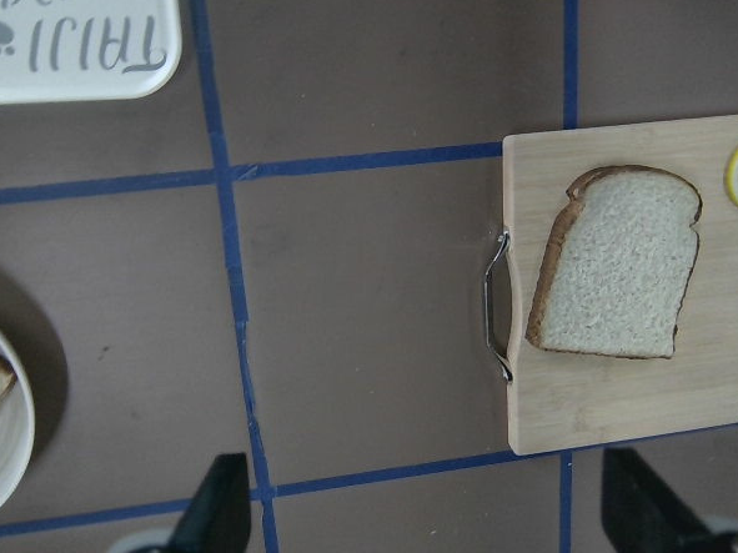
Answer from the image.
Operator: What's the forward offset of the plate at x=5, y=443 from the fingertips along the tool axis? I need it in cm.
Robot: 22.7 centimeters.
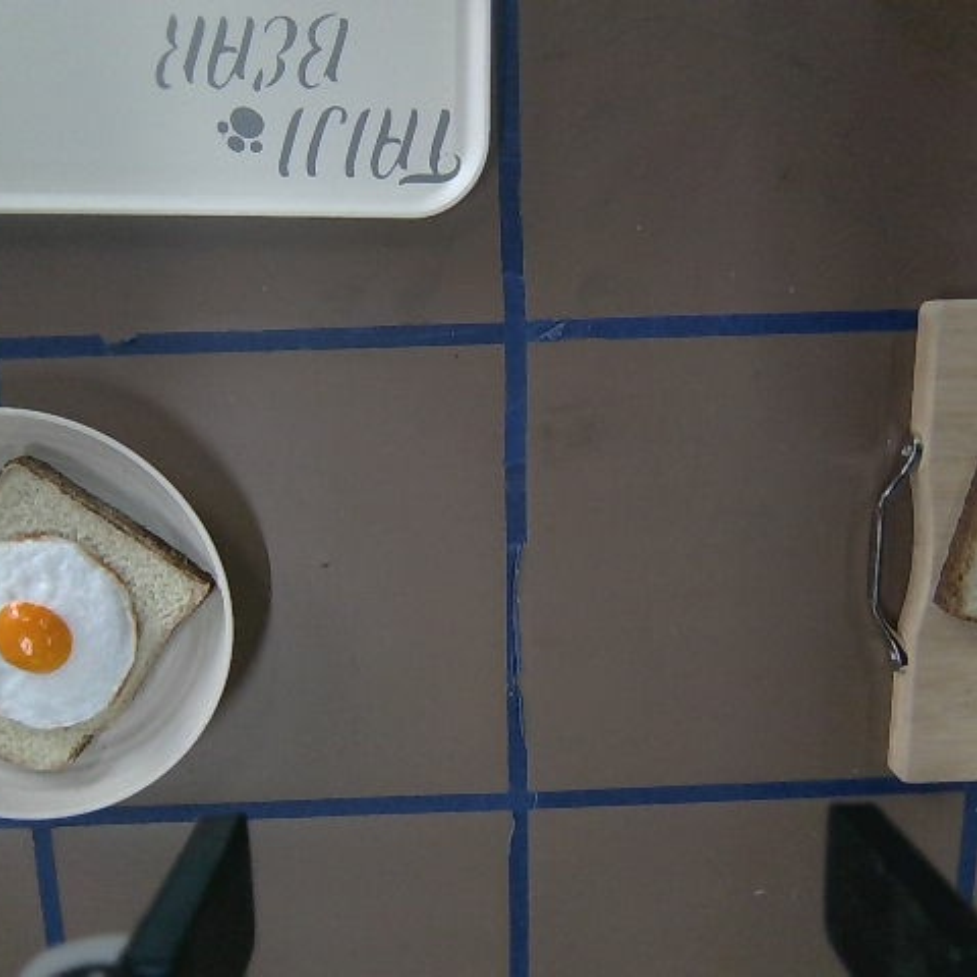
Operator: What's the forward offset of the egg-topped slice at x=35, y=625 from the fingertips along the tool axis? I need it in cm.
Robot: 26.3 centimeters.
